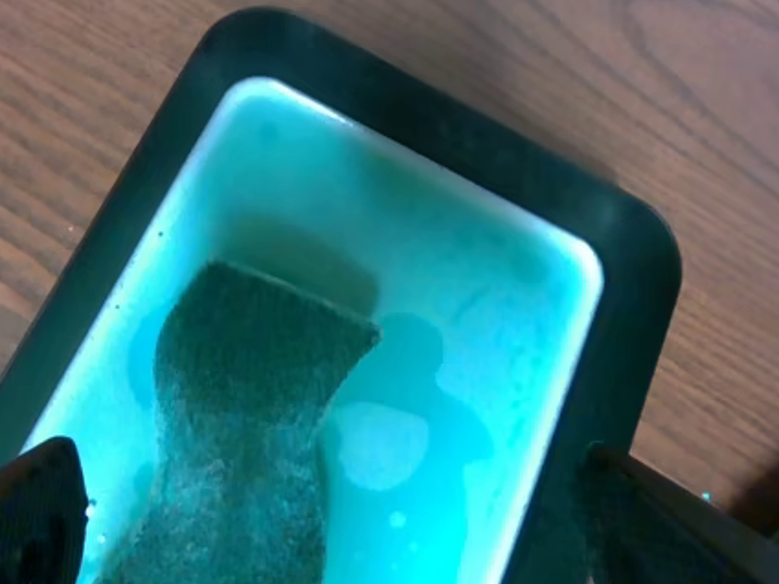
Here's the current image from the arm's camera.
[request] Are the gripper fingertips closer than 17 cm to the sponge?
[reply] Yes.
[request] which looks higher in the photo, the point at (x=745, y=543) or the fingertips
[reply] The fingertips.
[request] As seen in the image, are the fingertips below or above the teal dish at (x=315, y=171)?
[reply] Below.
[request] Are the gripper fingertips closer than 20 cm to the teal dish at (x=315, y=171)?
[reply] Yes.
